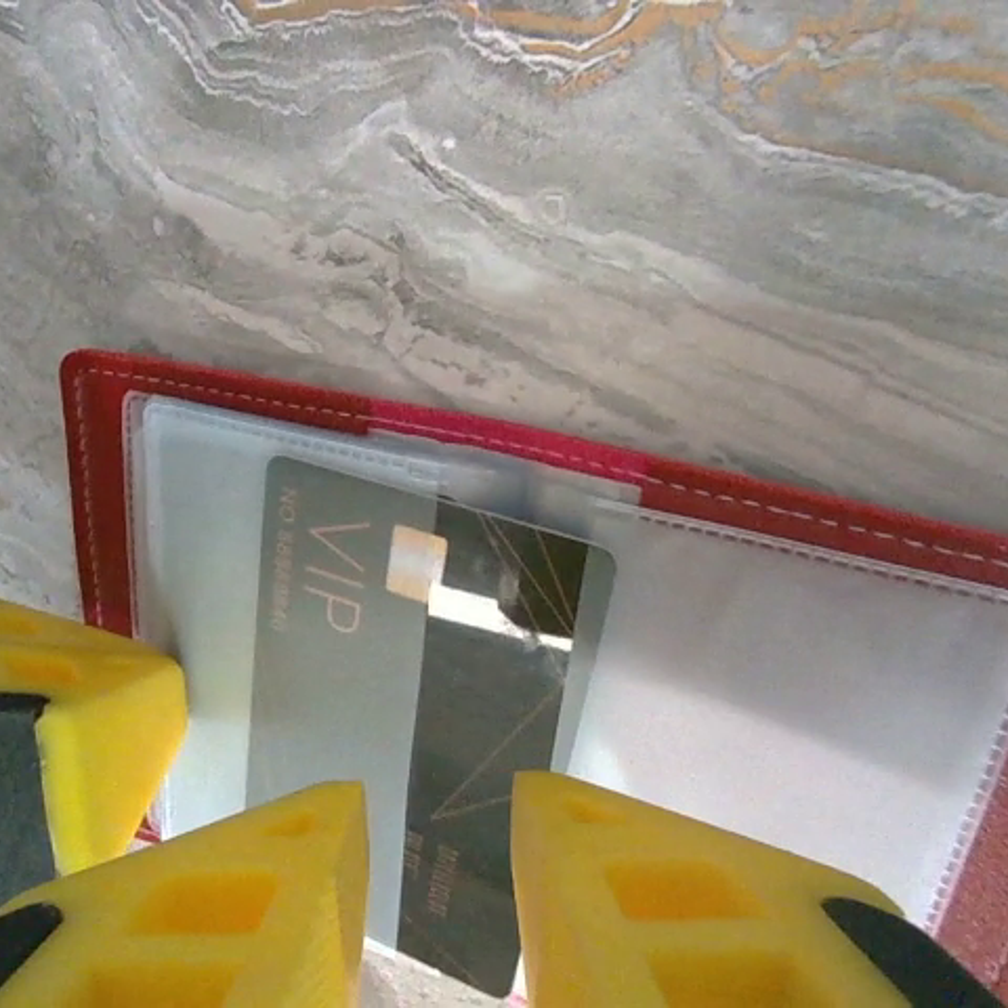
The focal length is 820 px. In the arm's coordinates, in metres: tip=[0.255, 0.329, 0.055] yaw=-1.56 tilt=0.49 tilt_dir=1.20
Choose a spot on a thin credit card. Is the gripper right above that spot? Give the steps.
Thin credit card: pixel (431, 628)
Where the gripper would land: (534, 692)
Offset right in the picture ≈ -0.016 m
Offset up in the picture ≈ 0.008 m
Picture right, in the arm's axes = (cos(yaw), sin(yaw)) = (cos(-1.56), sin(-1.56)) = (0.011, -1.000)
Picture up, in the arm's axes = (-sin(yaw), cos(yaw)) = (1.000, 0.011)
Move = offset right * picture right + offset up * picture up = -0.016 * (0.011, -1.000) + 0.008 * (1.000, 0.011) = (0.008, 0.016) m
Goal = tip + move = (0.255, 0.329) + (0.008, 0.016) = (0.263, 0.345) m
Length of the move = sqrt(0.008^2 + 0.016^2) = 0.018 m
Lined up (within 0.02 m)? 0.018 < 0.02, so yes
